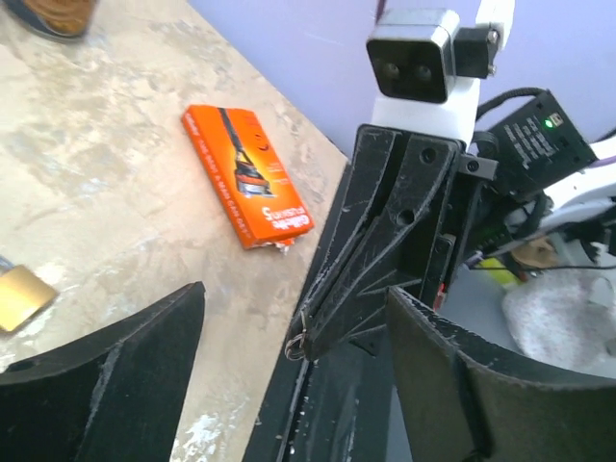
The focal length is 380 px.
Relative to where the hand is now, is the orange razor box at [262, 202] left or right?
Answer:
Left.
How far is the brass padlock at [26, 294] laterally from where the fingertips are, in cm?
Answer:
Left 17.9 centimeters.
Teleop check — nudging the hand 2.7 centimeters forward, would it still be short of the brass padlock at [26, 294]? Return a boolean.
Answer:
True
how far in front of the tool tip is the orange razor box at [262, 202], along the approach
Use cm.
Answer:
Roughly 22.9 centimeters.
